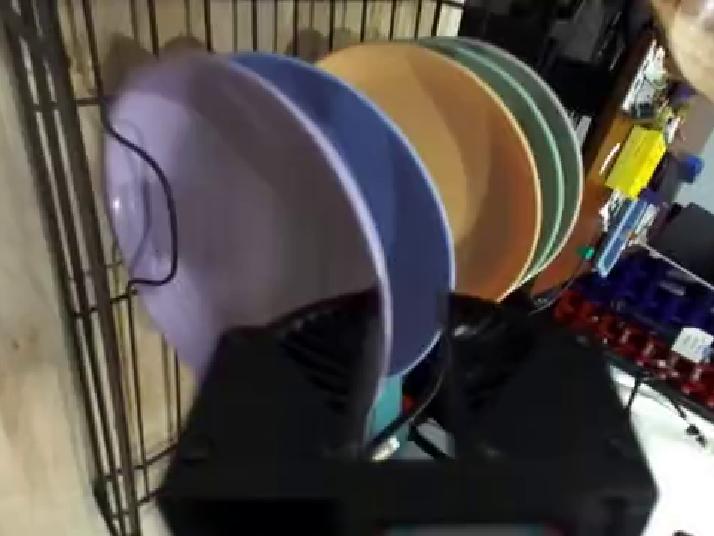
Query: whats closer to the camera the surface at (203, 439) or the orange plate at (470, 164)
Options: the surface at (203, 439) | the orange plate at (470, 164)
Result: the surface at (203, 439)
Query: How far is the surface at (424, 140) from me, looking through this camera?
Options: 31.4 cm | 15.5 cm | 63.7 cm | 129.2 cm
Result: 31.4 cm
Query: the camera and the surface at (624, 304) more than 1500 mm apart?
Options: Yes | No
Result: Yes
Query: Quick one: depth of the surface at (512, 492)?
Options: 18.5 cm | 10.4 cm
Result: 10.4 cm
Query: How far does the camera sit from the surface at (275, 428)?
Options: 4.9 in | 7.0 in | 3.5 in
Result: 4.9 in
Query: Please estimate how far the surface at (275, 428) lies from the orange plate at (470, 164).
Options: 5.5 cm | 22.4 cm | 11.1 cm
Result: 22.4 cm
